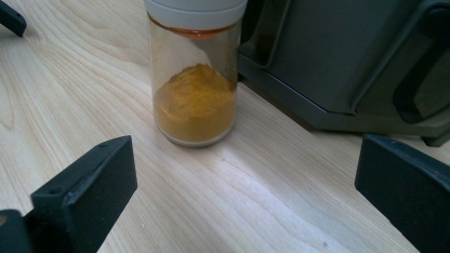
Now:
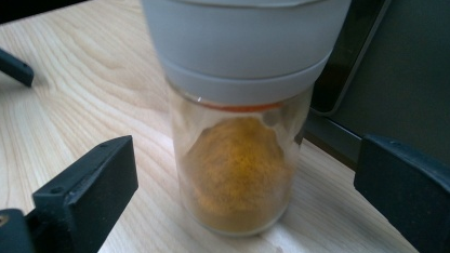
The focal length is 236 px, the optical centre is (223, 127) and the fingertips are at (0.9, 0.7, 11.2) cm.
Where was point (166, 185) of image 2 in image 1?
[143, 116]
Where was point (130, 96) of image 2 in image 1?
[114, 51]
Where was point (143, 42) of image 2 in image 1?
[126, 8]
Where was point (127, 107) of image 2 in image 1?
[111, 59]
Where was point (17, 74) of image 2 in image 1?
[10, 22]
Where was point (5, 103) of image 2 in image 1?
out of view
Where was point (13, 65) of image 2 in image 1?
[7, 13]
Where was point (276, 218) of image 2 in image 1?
[221, 135]
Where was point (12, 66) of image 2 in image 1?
[6, 14]
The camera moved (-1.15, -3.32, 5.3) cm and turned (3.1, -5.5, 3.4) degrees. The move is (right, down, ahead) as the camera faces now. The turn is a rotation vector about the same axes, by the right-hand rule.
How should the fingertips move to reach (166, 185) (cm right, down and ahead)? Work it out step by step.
In image 1: (143, 116)
Lens distortion: small
Corrected for the turn = (143, 116) rotated by (-3.1, 5.5, -3.4) degrees = (167, 133)
Parallax in y = 133 - 185 = -52 px
Pixels from centre = 133 - 127 = 6 px
Depth = (focal length · move down - pixels from centre · move ahead) / parallax = (236 · (-3.32) - 6 · 5.3) / (-52) = (-783.52 - 31.8) / (-52) = -815.32 / (-52) = 15.7 cm
Right of the camera = (x - centre x) · depth / focal length = (166 - 223) · 15.7 / 236 = -3.8 cm
Down from the camera = (y - centre y) · depth / focal length = (185 - 127) · 15.7 / 236 = 3.9 cm
Offset = (right, down, depth) - fingertips = (-3.8, 3.9, 15.7) - (0.9, 0.7, 11.2) = (-4.7, 3.2, 4.5) cm
Between the fingers? no
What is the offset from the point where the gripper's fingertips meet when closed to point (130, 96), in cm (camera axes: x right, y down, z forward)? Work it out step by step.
In image 1: (114, 51)
Lens distortion: small
Corrected for the turn = (114, 51) rotated by (-3.1, 5.5, -3.4) degrees = (138, 73)
Parallax in y = 73 - 96 = -23 px
Pixels from centre = 73 - 127 = -54 px
Depth = (focal length · move down - pixels from centre · move ahead) / parallax = (236 · (-3.32) - (-54) · 5.3) / (-23) = (-783.52 - (-286.2)) / (-23) = -497.32 / (-23) = 21.6 cm
Right of the camera = (x - centre x) · depth / focal length = (130 - 223) · 21.6 / 236 = -8.5 cm
Down from the camera = (y - centre y) · depth / focal length = (96 - 127) · 21.6 / 236 = -2.8 cm
Offset = (right, down, depth) - fingertips = (-8.5, -2.8, 21.6) - (0.9, 0.7, 11.2) = (-9.4, -3.5, 10.4) cm
Between the fingers? no
